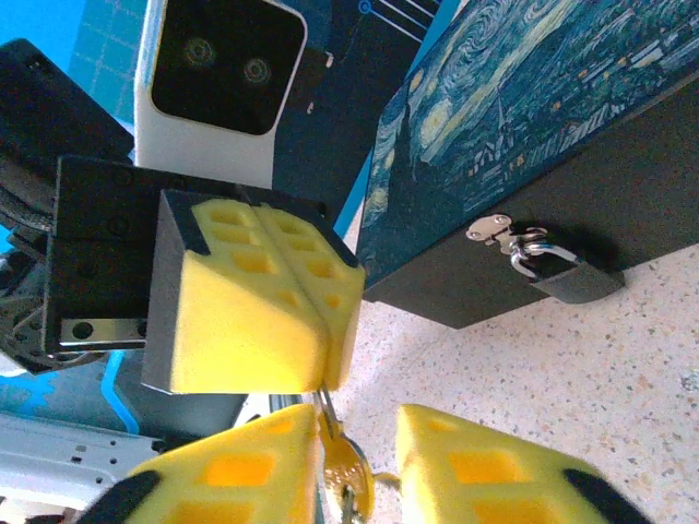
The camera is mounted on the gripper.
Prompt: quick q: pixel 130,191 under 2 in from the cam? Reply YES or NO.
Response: NO

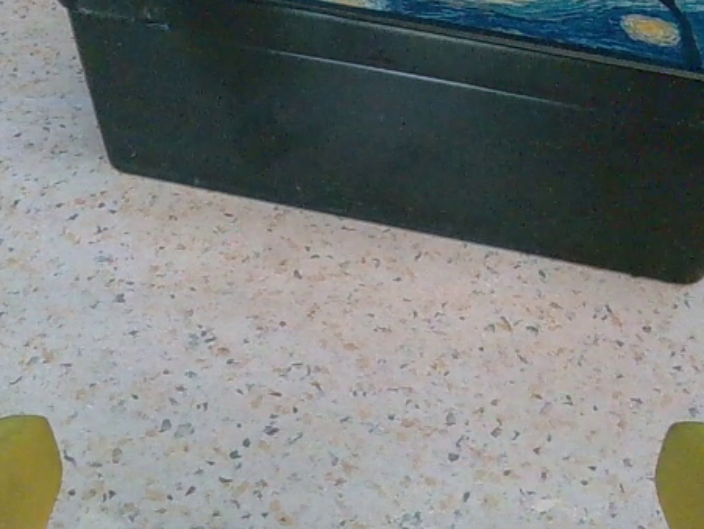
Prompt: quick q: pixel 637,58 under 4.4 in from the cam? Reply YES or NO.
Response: NO

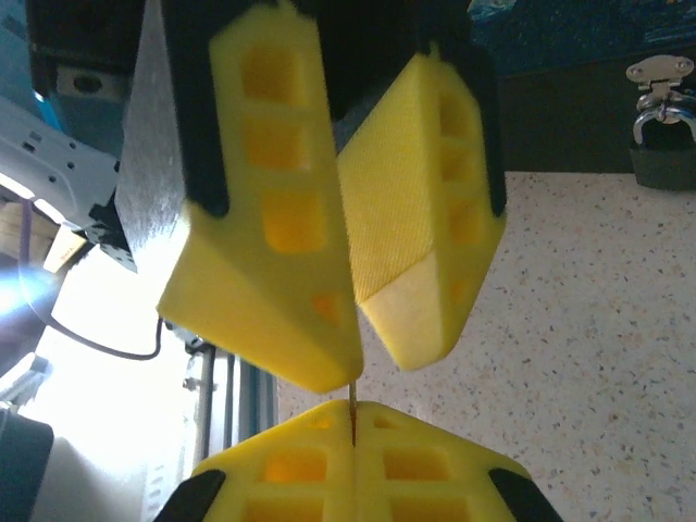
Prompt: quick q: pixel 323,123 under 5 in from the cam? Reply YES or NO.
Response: YES

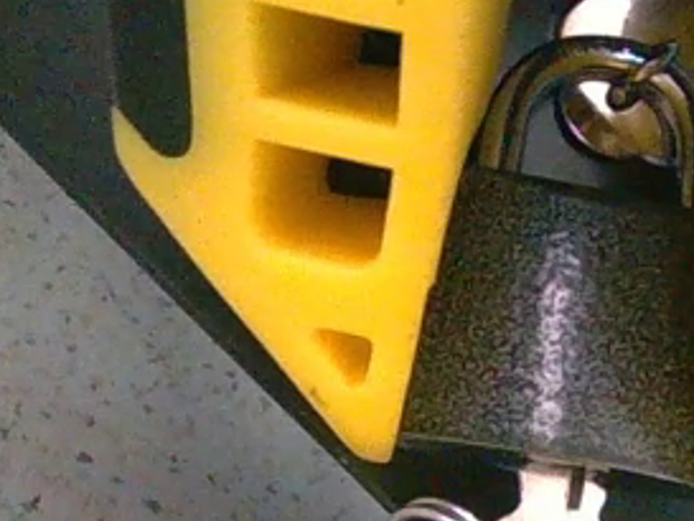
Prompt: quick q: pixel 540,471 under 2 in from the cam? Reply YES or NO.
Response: NO

